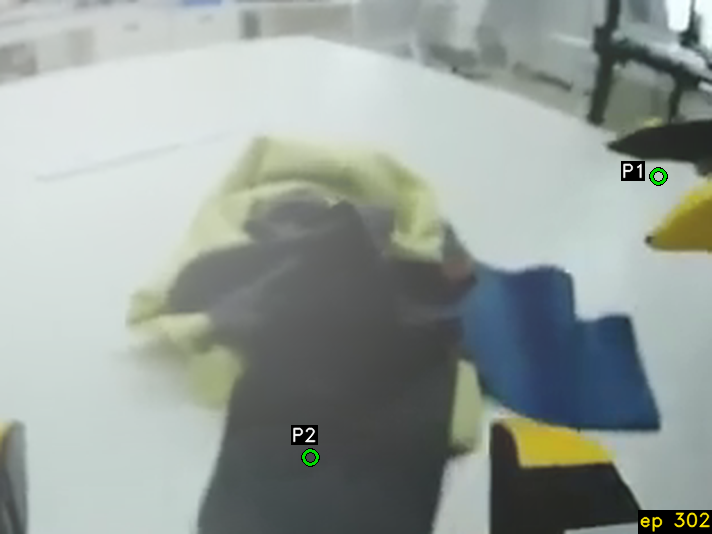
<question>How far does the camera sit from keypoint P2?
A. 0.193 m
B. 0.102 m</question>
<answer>A.</answer>
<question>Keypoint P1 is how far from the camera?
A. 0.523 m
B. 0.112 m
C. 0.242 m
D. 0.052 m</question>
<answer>A.</answer>
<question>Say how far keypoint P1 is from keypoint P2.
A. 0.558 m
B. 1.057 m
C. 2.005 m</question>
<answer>A.</answer>
